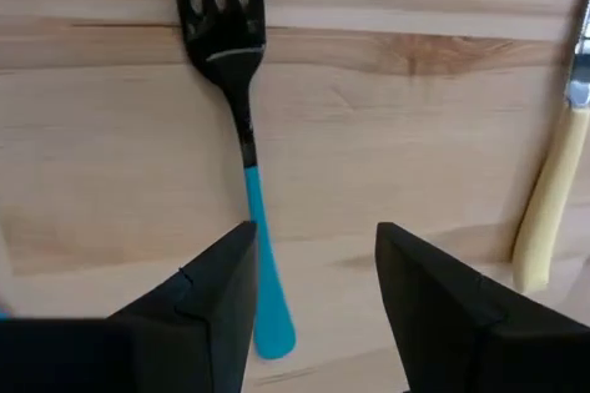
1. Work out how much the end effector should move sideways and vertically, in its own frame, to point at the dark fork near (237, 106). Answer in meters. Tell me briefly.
Go 0.027 meters left and 0.029 meters up.
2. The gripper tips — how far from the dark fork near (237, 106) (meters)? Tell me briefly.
0.057 meters from the fingertips.
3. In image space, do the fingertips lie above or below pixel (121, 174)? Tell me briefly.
In the 2D image, the fingertips are below pixel (121, 174).
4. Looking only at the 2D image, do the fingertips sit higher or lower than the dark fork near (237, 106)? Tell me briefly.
The fingertips are lower in the 2D image.
